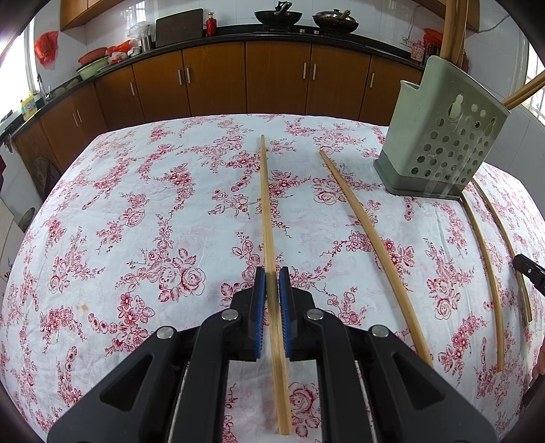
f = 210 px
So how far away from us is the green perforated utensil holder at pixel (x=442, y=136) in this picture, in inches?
Close to 4.9 inches.
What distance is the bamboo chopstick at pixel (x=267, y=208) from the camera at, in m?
Around 0.158 metres.
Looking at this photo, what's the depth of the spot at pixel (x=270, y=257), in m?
It's 0.131 metres away.
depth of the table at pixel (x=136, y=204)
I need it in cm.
16.0 centimetres, roughly.
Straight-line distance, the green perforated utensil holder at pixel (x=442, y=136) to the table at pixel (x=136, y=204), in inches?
My estimate is 10.9 inches.
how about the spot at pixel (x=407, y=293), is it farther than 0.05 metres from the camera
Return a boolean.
True
